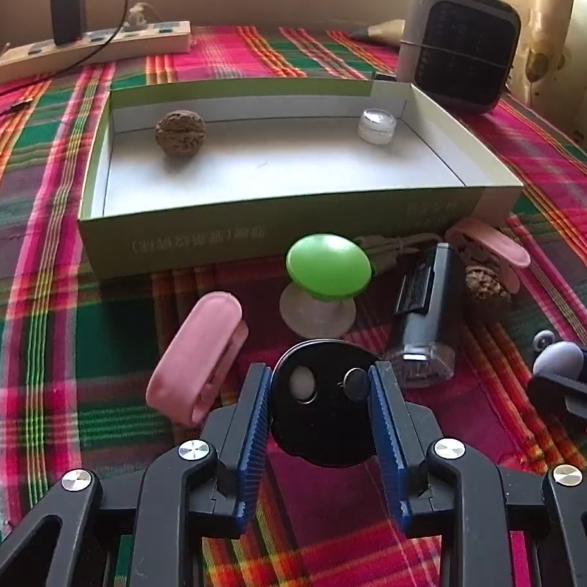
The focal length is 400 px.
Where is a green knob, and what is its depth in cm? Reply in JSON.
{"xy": [327, 266], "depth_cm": 15.1}
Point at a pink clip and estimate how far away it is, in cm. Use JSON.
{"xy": [188, 376], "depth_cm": 12.0}
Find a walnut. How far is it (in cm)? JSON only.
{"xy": [181, 130], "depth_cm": 21.9}
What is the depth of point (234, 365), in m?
0.15
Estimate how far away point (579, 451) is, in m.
0.14
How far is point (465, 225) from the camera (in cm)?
20.5
